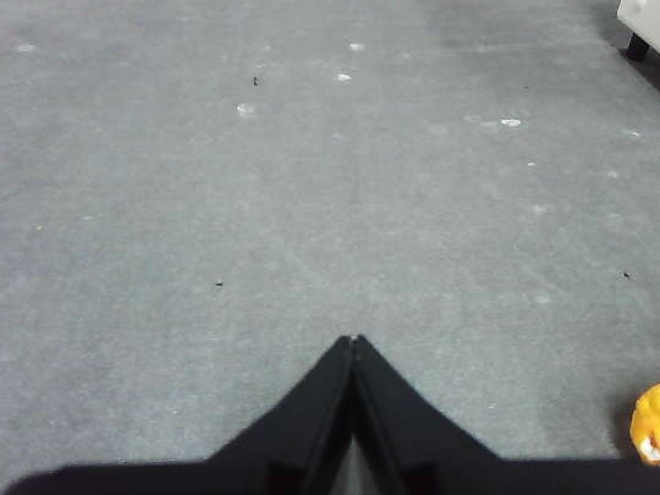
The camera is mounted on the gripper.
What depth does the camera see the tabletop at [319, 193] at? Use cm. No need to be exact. The tabletop at [319, 193] sits about 35 centimeters away.
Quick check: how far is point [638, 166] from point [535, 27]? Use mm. approx 274 millimeters
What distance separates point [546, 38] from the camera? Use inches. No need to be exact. I'd say 22 inches.
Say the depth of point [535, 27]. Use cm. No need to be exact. The depth is 59 centimeters.
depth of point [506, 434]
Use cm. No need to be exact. It's roughly 23 centimeters from the lens.
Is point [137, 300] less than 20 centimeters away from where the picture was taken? Nope.
